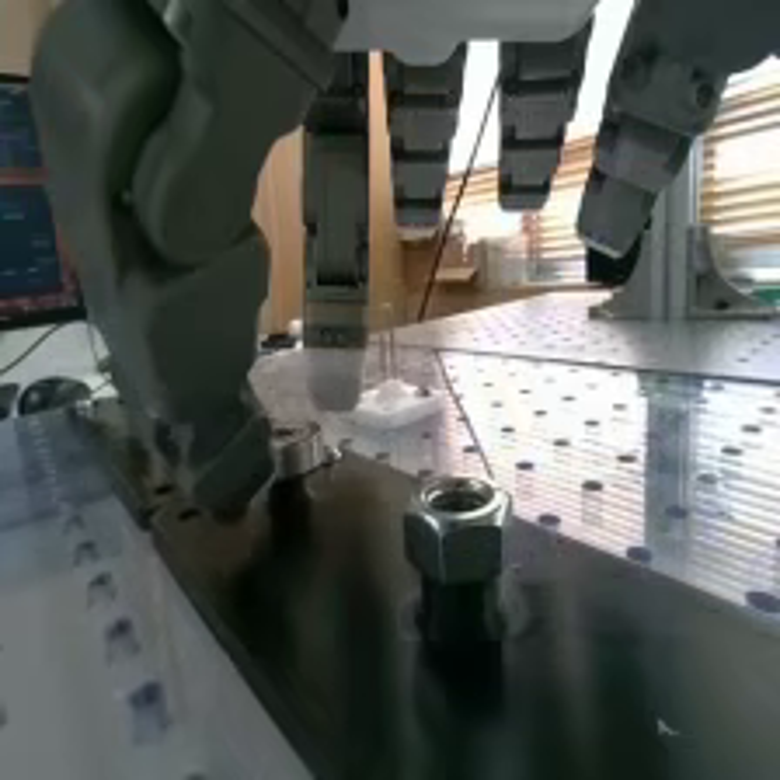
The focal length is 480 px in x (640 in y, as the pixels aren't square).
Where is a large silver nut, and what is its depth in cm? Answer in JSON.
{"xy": [454, 531], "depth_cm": 8.2}
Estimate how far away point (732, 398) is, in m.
0.21
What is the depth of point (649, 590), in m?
0.09
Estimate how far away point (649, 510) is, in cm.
13.1
